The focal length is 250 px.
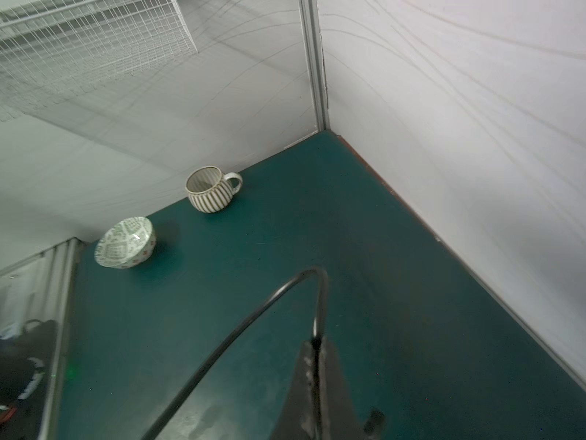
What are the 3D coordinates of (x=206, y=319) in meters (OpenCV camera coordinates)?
(-0.165, 0.179, 0.496)

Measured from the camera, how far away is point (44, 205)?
625mm

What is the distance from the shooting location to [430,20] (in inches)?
12.82

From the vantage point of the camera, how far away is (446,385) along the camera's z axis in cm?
35.6

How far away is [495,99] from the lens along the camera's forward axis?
11.48 inches

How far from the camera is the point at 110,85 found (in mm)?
528

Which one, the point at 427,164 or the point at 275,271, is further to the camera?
the point at 275,271

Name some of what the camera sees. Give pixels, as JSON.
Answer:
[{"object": "cord", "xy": [238, 327]}]

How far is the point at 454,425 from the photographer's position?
1.082ft

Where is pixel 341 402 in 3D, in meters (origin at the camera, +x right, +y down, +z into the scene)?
(0.013, 0.045, 0.066)

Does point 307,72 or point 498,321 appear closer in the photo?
point 498,321

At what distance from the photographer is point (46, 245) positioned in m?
0.691

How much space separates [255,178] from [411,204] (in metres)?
0.418

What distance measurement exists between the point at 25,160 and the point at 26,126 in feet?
0.240

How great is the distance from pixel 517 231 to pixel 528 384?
20.8 centimetres

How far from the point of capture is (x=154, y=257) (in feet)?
2.012

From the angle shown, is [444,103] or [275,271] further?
[275,271]

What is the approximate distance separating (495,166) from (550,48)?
5.55 inches
